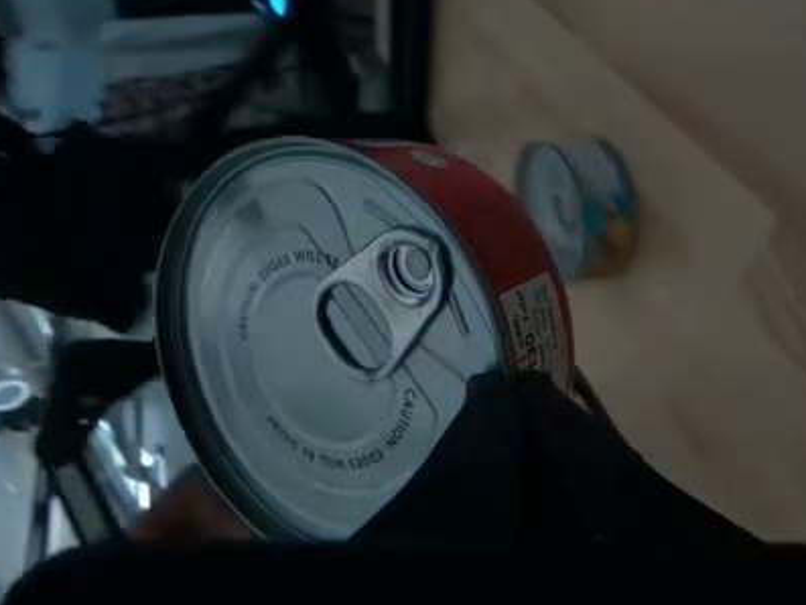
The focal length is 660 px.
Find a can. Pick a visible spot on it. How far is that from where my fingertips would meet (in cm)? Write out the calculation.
Where the fingertips would meet: pixel (511, 391), depth ≈ 10.9 cm
Can: pixel (573, 177), depth ≈ 34.7 cm
Ahead = object depth - fingertip depth = 34.7 - 10.9 = 23.8 cm
Right of the fingertips ≈ 5.6 cm
Down from the fingertips ≈ -7.2 cm
Straight-line distance = √(ahead² + right² + down²) = √(23.8² + 5.6² + (-7.2)²) = 25.5 cm
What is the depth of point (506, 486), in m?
0.066
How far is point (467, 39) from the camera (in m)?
0.525
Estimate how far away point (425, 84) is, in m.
0.640
